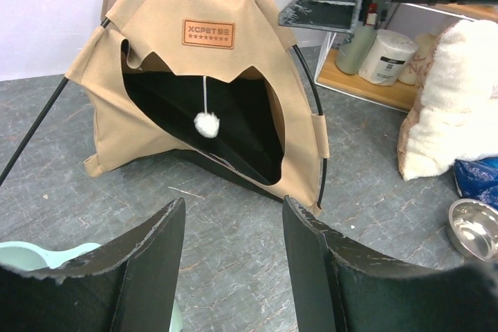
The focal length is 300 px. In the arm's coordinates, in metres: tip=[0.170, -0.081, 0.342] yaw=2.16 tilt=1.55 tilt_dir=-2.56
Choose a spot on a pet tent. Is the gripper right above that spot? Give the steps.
Pet tent: pixel (178, 58)
Spot straight below the gripper: (203, 329)
Gap right in the picture ~ -0.060 m
Gap up in the picture ~ 0.260 m
Picture right, in the arm's axes = (cos(yaw), sin(yaw)) = (cos(2.16), sin(2.16)) = (-0.556, 0.831)
Picture up, in the arm's axes = (-sin(yaw), cos(yaw)) = (-0.831, -0.556)
Move = gap right * picture right + gap up * picture up = -0.060 * (-0.556, 0.831) + 0.260 * (-0.831, -0.556) = (-0.183, -0.194) m
Target = tip + move = (0.170, -0.081) + (-0.183, -0.194) = (-0.013, -0.275) m
Distance to move = sqrt((-0.183)**2 + (-0.194)**2) = 0.267 m
Lined up (within 0.02 m)? 0.267 >= 0.02, so no
